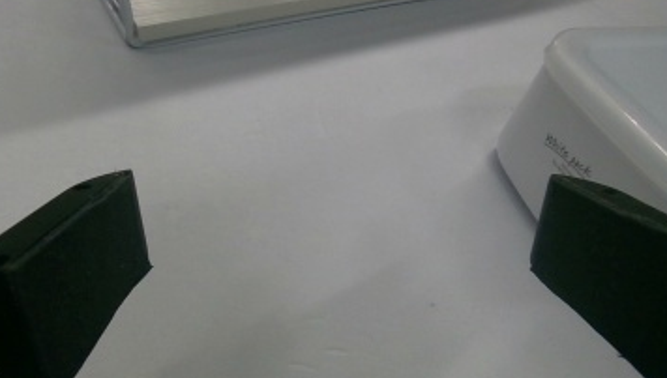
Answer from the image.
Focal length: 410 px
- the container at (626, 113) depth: 0.15 m
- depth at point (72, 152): 0.17 m
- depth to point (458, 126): 0.23 m
